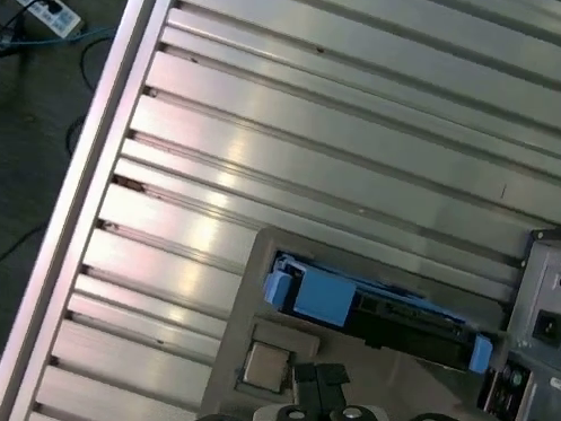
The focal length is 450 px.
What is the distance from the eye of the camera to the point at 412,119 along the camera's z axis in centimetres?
38.6

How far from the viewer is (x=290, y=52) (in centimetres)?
38.8

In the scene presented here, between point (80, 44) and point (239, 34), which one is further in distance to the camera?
point (80, 44)

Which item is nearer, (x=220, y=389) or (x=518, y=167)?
(x=220, y=389)

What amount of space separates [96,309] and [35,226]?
0.98m

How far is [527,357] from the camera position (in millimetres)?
338

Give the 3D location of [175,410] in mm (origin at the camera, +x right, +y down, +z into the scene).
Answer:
(-87, 166, 371)

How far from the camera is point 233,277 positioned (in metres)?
0.38

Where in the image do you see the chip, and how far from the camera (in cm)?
[265, 364], 35.7 cm

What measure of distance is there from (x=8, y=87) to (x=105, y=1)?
35.4cm

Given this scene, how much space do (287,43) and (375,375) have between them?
0.29 meters

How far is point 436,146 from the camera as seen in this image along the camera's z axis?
1.263ft

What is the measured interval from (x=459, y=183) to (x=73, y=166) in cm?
32.9

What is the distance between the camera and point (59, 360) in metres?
0.38

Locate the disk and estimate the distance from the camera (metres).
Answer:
[380,308], 0.223 metres

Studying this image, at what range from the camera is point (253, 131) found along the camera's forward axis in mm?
384

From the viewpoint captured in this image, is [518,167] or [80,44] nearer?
[518,167]

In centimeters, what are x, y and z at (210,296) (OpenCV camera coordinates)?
(-5.8, 7.2, 37.6)

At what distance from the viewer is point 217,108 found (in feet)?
1.26
